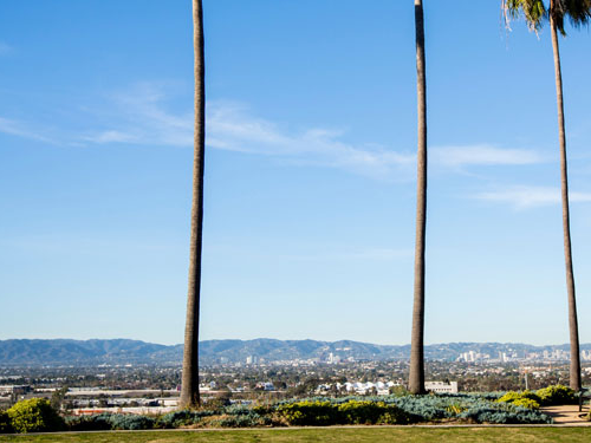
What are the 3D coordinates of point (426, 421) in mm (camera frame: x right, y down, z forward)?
(2989, 4577, 15229)

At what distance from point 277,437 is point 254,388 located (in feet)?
66.4

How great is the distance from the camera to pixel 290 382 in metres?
45.6

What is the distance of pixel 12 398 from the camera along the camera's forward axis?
34.7 m

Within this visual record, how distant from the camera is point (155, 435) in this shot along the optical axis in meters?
13.8

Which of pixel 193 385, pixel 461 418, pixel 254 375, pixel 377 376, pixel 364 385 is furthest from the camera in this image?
pixel 254 375

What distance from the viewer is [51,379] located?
65.4m

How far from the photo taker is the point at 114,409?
19.4 m

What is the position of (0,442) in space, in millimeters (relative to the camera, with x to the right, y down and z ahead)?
(-5333, 4045, 13139)

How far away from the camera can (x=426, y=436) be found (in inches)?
515

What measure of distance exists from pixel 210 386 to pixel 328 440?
26.6 meters

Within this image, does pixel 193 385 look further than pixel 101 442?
Yes

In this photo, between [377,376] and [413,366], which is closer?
[413,366]

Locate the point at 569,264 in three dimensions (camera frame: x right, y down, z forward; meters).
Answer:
(9.82, 1.54, 23.33)

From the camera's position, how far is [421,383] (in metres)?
19.3

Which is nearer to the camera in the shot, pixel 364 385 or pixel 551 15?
pixel 551 15

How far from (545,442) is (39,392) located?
119 ft

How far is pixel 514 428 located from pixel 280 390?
1906cm

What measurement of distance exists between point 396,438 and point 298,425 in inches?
110

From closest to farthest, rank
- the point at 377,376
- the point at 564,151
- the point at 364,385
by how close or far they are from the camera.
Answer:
the point at 564,151
the point at 364,385
the point at 377,376

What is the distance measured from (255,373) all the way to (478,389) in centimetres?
3989

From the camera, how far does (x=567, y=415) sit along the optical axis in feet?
55.8

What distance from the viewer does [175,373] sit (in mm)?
80854
